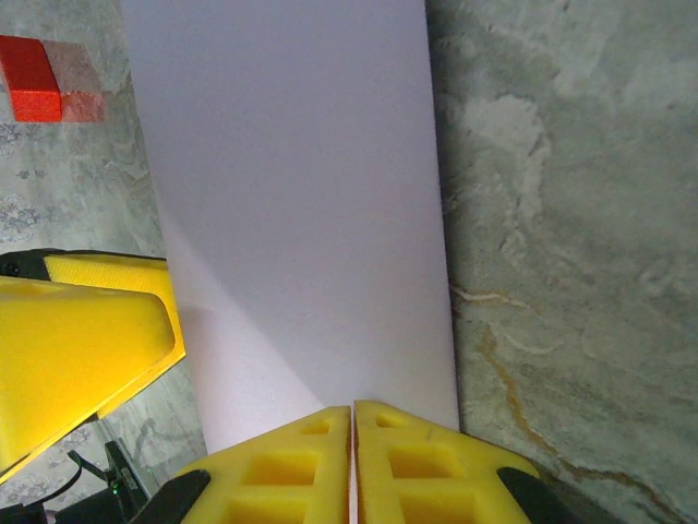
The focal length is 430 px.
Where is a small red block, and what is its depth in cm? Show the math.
Location: (35, 97)
Endpoints: (18, 37), (41, 121)
Span in pixels = sqrt((41 - 18)**2 + (121 - 37)**2) = 87 px
Physical span ~ 6.7 cm
Distance from the camera = focal length * physical span / span in pixels = 430 * 6.7 / 87 = 33.1 cm
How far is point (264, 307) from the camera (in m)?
0.10
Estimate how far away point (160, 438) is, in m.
0.28
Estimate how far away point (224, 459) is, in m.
0.07
